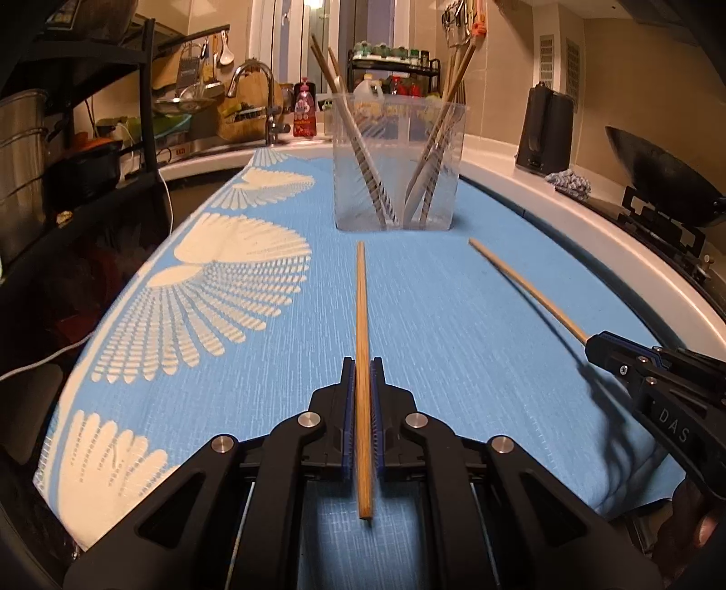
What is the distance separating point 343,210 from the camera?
0.300 metres

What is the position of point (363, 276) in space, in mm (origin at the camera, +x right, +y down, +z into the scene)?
(-1, -16, 225)

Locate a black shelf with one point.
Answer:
(150, 98)

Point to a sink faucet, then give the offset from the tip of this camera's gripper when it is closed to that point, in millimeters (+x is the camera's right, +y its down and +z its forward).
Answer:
(270, 98), offset (-373, -818, 735)

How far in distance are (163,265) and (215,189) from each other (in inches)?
22.47

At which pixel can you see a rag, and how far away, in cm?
[570,182], 47.8 cm

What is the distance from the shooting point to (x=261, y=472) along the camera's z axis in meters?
0.053

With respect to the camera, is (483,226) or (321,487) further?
(483,226)

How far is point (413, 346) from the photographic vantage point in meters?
0.165

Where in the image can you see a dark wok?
[658,173]

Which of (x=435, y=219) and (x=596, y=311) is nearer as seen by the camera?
(x=596, y=311)

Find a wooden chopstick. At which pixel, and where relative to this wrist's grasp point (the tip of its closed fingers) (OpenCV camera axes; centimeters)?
(361, 295), offset (-0.2, -3.5, 6.7)

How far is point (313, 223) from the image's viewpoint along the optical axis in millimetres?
321

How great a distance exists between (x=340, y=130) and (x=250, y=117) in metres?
0.922

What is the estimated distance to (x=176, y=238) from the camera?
25.9 centimetres

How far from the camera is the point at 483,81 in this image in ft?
2.219

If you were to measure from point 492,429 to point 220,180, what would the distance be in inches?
31.76

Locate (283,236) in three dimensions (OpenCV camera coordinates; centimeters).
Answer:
(-8.6, -6.3, 28.7)

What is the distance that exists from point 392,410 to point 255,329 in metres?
0.120

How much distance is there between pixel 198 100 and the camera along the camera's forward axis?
0.769 meters

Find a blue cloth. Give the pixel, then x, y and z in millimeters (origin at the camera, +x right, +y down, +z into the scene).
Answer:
[454,318], at (63, 16, 187)

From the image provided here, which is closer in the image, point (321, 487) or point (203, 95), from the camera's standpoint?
point (321, 487)

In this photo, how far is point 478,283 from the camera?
225mm
